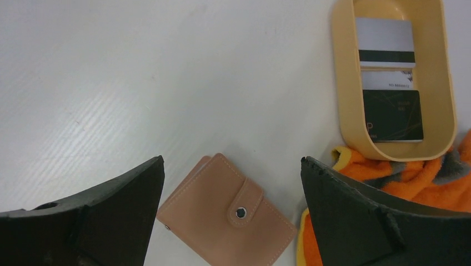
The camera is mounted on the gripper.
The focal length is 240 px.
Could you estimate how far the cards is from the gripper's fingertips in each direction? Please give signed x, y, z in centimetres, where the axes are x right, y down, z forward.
(17.0, -3.6, 10.2)

